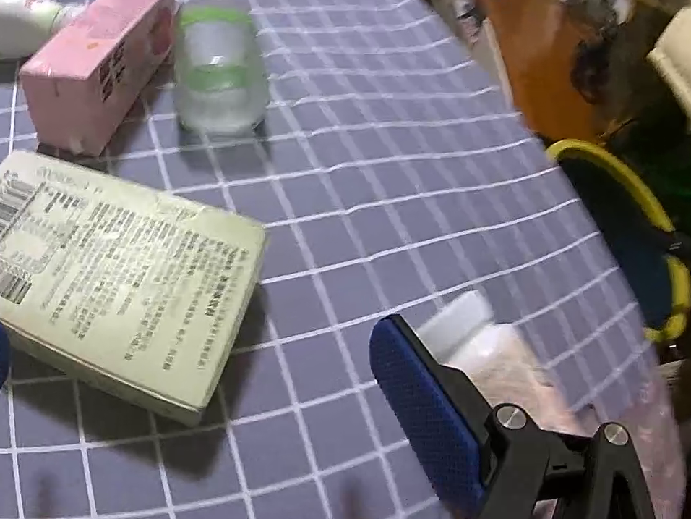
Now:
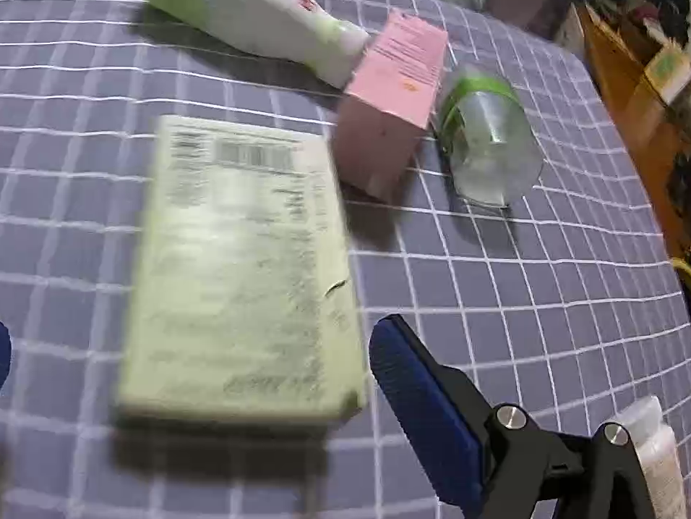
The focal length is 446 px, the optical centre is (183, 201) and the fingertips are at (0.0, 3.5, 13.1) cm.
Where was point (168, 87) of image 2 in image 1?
out of view
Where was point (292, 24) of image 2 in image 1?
[16, 25]
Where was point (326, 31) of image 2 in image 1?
[47, 20]
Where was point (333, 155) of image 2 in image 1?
[35, 126]
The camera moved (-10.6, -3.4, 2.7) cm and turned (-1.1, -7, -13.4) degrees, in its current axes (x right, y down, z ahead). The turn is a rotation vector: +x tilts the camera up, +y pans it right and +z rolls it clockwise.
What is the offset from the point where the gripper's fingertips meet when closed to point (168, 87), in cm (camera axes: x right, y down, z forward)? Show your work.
Match in image 1: out of view, so can't triangulate
Depth by eye ≈ 24.0 cm
Right of the camera ≈ -0.8 cm
Down from the camera ≈ -6.3 cm
From the fingertips = (right, down, depth) − fingertips = (-0.8, -6.3, 24.0) − (0.0, 3.5, 13.1) = (-0.8, -9.8, 10.9) cm
Would the fingertips close on that exact spot? no
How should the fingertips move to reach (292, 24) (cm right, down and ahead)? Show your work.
Match in image 1: (16, 25)
Lens distortion: too large to triangulate
Depth by eye ≈ 23.6 cm
Right of the camera ≈ 6.2 cm
Down from the camera ≈ -10.1 cm
From the fingertips = (right, down, depth) − fingertips = (6.2, -10.1, 23.6) − (0.0, 3.5, 13.1) = (6.2, -13.6, 10.5) cm
Would the fingertips close on that exact spot? no
